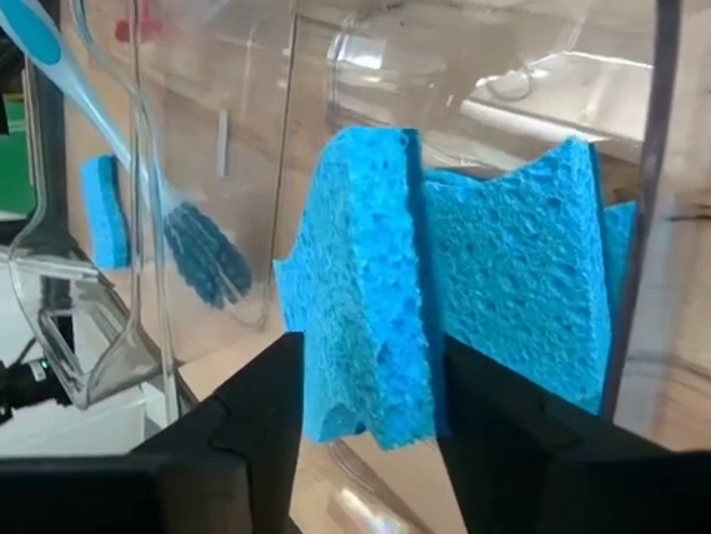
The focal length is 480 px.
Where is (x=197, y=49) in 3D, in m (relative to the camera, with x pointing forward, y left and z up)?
(0.297, 0.101, 0.138)

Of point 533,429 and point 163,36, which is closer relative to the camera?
point 533,429

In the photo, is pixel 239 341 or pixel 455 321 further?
pixel 239 341

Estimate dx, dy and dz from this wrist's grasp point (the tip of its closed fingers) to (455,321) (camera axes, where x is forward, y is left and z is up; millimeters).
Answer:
(28, -25, 3)

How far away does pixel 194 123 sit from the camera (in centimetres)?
31.4

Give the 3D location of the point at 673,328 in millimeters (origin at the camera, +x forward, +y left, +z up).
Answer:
(139, -89, -17)

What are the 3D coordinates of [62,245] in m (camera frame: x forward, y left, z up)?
(0.566, 0.362, 0.027)

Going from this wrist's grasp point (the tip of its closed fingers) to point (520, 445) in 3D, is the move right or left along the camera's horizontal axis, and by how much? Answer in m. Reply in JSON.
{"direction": "right", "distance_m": 0.018}

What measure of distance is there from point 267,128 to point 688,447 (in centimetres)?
22.3

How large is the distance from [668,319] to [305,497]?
0.231m

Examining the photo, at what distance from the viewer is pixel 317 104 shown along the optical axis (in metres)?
0.227

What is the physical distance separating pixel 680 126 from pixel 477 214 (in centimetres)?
5.8

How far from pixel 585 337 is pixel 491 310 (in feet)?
0.078

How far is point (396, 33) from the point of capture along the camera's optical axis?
18.8 centimetres

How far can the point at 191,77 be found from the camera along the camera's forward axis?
1.006 feet

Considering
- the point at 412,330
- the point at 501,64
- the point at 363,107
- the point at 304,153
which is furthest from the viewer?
the point at 304,153

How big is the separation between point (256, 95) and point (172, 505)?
0.833 ft

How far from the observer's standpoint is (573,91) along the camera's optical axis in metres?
0.147

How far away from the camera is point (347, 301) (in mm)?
89

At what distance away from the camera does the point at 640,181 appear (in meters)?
0.138

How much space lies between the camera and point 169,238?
264 mm

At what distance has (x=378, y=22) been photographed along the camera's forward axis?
19.4 cm

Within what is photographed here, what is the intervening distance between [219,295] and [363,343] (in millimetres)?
203

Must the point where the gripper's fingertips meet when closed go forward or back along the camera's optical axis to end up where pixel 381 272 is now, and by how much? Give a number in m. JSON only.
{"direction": "back", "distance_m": 0.026}

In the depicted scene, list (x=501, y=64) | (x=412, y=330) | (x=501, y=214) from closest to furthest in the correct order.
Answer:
(x=412, y=330) → (x=501, y=214) → (x=501, y=64)

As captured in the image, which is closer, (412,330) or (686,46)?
(412,330)

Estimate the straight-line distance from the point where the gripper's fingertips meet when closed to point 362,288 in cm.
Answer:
3.0
